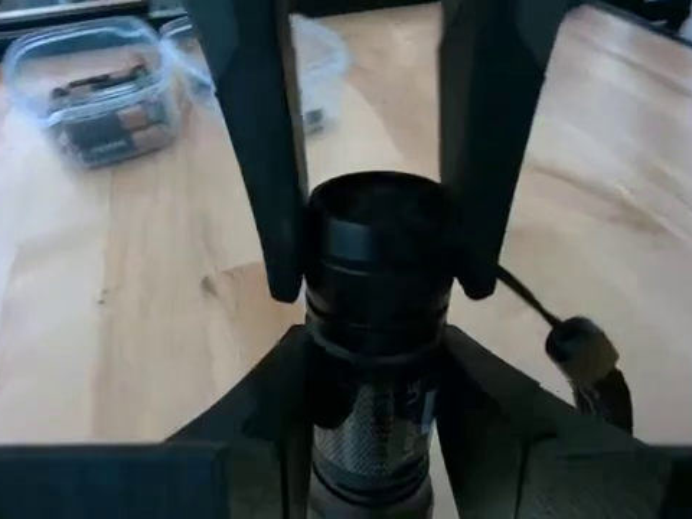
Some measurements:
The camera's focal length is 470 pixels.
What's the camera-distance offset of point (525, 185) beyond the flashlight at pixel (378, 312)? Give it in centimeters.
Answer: 19.2
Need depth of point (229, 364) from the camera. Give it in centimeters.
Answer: 18.6
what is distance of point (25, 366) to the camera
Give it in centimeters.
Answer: 18.6
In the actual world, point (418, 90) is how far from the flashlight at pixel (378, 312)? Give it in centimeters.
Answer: 32.3
